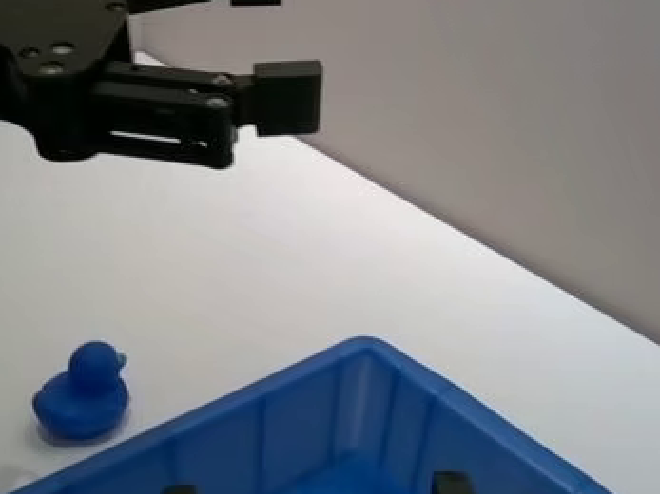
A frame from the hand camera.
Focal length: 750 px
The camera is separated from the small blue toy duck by 39.6 cm.
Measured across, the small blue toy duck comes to 5.8 cm.
